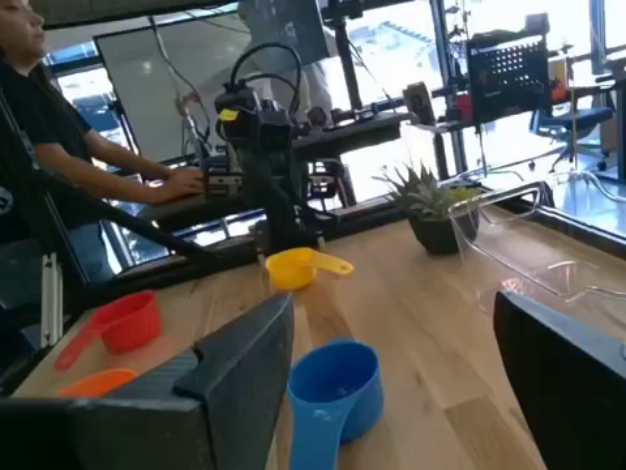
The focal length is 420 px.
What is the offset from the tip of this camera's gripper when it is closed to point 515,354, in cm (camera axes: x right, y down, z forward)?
(2.3, 0.8, -1.8)

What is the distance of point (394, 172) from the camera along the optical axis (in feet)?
2.12

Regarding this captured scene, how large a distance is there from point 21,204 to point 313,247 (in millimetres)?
458

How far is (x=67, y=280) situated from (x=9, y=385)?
207 millimetres

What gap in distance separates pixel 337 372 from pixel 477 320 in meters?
0.16

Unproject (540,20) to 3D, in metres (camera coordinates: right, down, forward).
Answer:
(1.321, -1.249, 2.311)

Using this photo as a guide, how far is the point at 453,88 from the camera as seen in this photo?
103.10 inches

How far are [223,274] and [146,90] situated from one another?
2996 millimetres

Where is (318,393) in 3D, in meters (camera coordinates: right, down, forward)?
(0.006, 0.136, 0.362)

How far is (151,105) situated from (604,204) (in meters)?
3.33

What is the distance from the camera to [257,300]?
605mm

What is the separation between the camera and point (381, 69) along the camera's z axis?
10.816ft

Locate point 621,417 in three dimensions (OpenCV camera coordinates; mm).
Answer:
(46, 27, 58)

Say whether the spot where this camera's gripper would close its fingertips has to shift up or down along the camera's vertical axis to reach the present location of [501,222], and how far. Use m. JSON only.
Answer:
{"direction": "up", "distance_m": 0.038}

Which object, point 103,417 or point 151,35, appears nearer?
point 103,417

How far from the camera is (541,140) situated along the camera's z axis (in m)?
3.49

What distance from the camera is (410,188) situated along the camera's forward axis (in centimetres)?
59.8

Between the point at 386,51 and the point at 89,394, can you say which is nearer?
the point at 89,394

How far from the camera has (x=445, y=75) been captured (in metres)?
2.89

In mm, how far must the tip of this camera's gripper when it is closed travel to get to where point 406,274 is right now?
465

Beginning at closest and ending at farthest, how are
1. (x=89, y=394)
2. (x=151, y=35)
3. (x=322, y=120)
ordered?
(x=89, y=394), (x=322, y=120), (x=151, y=35)

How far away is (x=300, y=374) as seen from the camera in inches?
13.94

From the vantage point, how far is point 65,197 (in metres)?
0.72

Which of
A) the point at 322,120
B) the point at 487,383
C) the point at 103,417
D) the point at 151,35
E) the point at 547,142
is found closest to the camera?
the point at 103,417

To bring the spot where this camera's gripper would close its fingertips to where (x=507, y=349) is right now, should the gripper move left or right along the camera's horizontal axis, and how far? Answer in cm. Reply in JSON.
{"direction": "right", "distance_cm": 2.2}

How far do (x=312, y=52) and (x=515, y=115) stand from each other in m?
1.73
